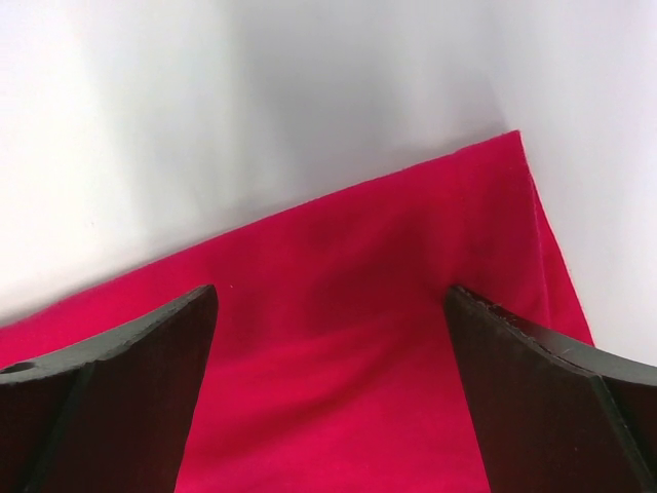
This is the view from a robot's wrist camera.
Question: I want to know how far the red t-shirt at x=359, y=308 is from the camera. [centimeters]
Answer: 16.0 centimeters

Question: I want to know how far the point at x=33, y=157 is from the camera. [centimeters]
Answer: 17.2 centimeters

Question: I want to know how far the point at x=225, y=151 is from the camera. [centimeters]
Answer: 15.4 centimeters

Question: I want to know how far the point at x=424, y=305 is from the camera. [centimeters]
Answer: 15.6 centimeters

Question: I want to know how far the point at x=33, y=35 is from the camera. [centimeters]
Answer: 15.8 centimeters

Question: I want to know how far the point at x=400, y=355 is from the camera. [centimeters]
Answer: 16.3 centimeters

